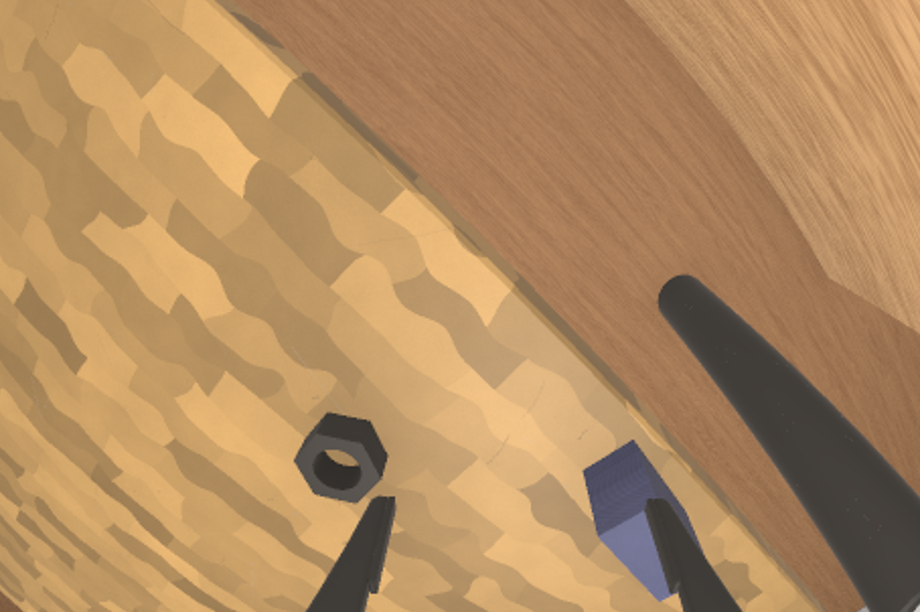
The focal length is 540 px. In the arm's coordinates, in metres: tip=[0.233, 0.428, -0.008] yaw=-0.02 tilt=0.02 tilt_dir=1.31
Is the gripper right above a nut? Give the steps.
Nut: at (335, 473)
Going straight down, the gripper lands at: (512, 376)
Gap right in the image ≈ -0.074 m
Gap up in the image ≈ -0.045 m
Image right, in the arm's axes = (cos(yaw), sin(yaw)) = (cos(-0.02), sin(-0.02)) = (1.000, -0.020)
Image up, in the arm's axes = (-sin(yaw), cos(yaw)) = (0.020, 1.000)
Move = gap right * image right + gap up * image up = -0.074 * (1.000, -0.020) + (-0.045) * (0.020, 1.000) = (-0.075, -0.044) m
New position = tip + move = (0.233, 0.428) + (-0.075, -0.044) = (0.158, 0.384) m
Length of the move = sqrt((-0.075)^2 + (-0.044)^2) = 0.087 m
Lined up (within 0.02 m)? 0.087 >= 0.02, so no
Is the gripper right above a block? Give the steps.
Block: at (623, 511)
Going straight down, the gripper lands at: (512, 376)
Gap right in the image ≈ 0.042 m
Gap up in the image ≈ -0.038 m
Image right, in the arm's axes = (cos(yaw), sin(yaw)) = (cos(-0.02), sin(-0.02)) = (1.000, -0.020)
Image up, in the arm's axes = (-sin(yaw), cos(yaw)) = (0.020, 1.000)
Move = gap right * image right + gap up * image up = 0.042 * (1.000, -0.020) + (-0.038) * (0.020, 1.000) = (0.041, -0.039) m
New position = tip + move = (0.233, 0.428) + (0.041, -0.039) = (0.274, 0.389) m
Length of the move = sqrt(0.041^2 + (-0.039)^2) = 0.057 m
Lined up (within 0.02 m)? 0.057 >= 0.02, so no
